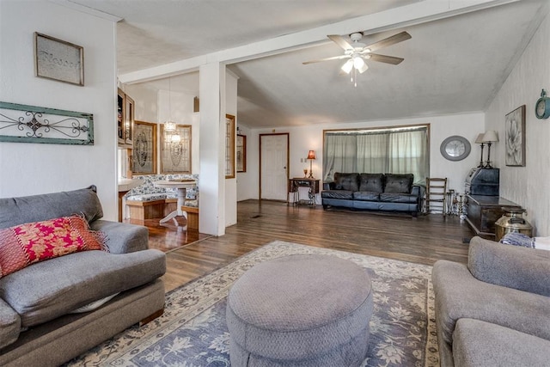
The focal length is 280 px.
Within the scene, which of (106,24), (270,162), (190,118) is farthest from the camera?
(270,162)

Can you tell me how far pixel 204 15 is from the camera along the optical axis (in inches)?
126

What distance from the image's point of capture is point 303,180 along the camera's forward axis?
25.5 feet

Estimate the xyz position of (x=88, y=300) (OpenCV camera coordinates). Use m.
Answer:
(-1.05, 0.66, 1.60)

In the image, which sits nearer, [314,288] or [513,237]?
[314,288]

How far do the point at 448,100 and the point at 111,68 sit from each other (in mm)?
5784

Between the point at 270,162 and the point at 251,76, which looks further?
the point at 270,162

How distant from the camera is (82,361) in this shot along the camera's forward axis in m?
1.60

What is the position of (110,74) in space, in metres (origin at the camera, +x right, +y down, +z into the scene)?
(-1.78, -1.18, 3.06)

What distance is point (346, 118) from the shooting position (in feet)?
23.5

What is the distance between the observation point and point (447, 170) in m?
6.50

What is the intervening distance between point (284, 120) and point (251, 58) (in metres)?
3.67

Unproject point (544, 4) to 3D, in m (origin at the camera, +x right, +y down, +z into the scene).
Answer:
(2.67, -1.77, 2.80)

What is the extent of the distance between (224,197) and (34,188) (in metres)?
2.48

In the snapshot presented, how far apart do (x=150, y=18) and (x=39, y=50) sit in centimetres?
122

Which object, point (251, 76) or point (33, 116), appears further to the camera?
point (251, 76)

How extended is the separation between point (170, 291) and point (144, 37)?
10.6 feet

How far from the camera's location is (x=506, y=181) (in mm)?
4340

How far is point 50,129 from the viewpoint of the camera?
2.60 metres

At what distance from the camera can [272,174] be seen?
870cm

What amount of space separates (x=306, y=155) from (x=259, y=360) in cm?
707

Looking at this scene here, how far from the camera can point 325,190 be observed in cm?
705

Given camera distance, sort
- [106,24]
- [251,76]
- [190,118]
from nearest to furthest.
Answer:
[106,24]
[251,76]
[190,118]
